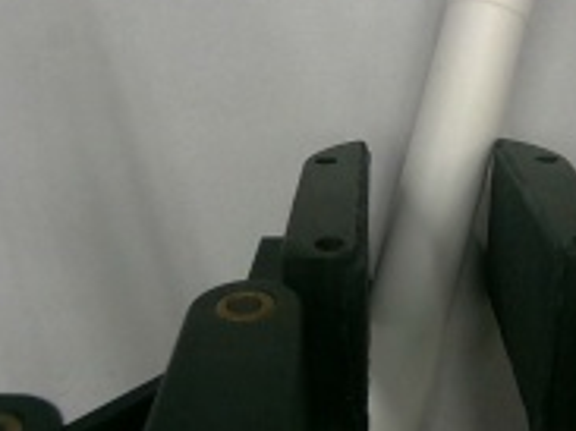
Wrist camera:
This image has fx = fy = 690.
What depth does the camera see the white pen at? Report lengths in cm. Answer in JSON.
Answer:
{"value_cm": 10.0}
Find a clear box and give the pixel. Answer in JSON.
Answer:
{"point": null}
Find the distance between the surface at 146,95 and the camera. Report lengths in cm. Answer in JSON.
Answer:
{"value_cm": 11.9}
